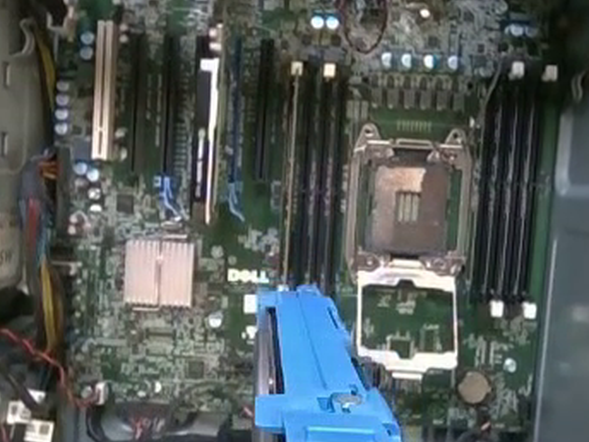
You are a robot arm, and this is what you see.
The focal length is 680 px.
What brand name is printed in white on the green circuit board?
DELL

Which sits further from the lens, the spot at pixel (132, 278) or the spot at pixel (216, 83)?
spot at pixel (132, 278)

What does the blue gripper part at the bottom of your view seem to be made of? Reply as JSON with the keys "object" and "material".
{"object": "blue gripper part", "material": "plastic"}

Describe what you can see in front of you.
I'm looking down into an open computer case with a green motherboard inside. The processor socket has its metal frame swung open, with long dark memory slots on both sides, and there are expansion slots and a silver heatsink on the left. A blue gripper reaches in from the bottom, and bundles of coloured wires run along the left edge.

